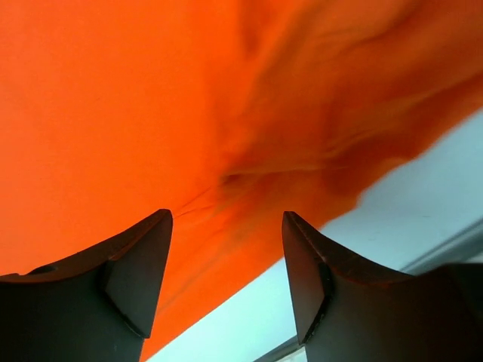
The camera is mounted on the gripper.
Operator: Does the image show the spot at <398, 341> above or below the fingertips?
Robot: below
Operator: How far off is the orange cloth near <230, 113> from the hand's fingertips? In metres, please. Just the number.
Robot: 0.066
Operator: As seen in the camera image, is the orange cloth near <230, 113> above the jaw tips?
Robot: yes
